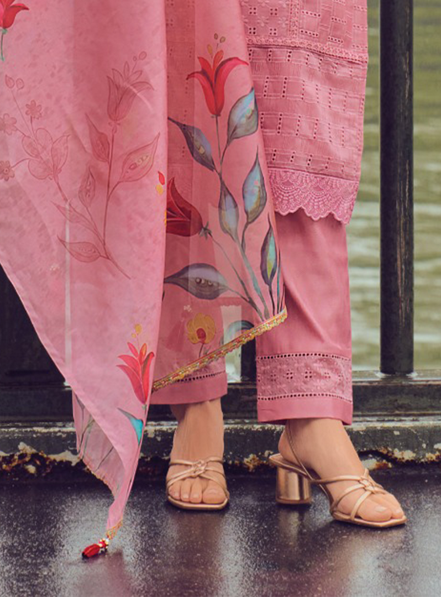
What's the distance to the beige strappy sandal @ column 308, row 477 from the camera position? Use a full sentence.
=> The z-distance from the camera to the beige strappy sandal @ column 308, row 477 is 205.3cm.
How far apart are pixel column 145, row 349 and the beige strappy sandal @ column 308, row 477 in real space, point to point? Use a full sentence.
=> distance from pixel column 145, row 349 to the beige strappy sandal @ column 308, row 477 is roughly 36.0cm
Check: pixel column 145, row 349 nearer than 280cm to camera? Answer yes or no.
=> yes
